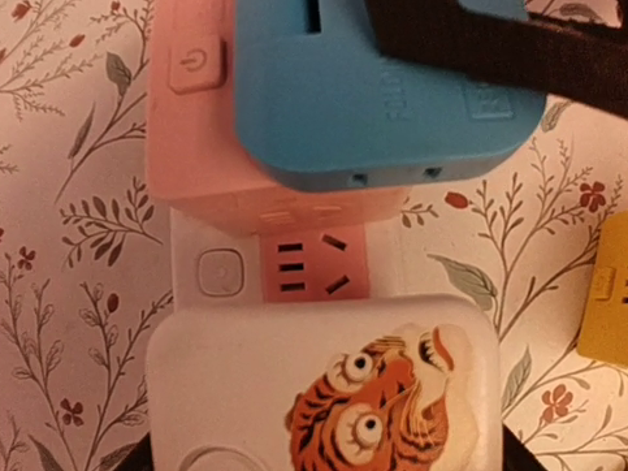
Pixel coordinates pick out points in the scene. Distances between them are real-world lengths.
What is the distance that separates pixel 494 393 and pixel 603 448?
146 millimetres

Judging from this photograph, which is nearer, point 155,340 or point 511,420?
point 155,340

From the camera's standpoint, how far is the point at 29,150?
192mm

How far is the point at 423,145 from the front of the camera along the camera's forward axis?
67 millimetres

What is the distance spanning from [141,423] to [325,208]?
0.430 ft

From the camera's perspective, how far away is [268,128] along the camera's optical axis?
7.1 cm

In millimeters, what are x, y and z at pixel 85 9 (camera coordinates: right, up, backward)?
(-129, 122, -201)

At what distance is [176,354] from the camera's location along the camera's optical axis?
0.212 feet

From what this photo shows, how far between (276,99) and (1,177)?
199 mm

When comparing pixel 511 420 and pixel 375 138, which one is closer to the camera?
pixel 375 138

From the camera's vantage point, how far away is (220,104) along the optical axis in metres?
0.086

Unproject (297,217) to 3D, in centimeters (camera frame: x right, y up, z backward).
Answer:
(-0.4, 0.5, -11.7)

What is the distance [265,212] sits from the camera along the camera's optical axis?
10.6 centimetres

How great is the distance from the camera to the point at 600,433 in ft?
0.489

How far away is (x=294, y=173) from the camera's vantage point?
2.73 inches

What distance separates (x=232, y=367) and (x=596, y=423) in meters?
0.168

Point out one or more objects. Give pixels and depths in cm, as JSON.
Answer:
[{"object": "white tiger-sticker block", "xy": [321, 417], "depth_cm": 6.0}]

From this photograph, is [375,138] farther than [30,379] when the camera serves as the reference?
No
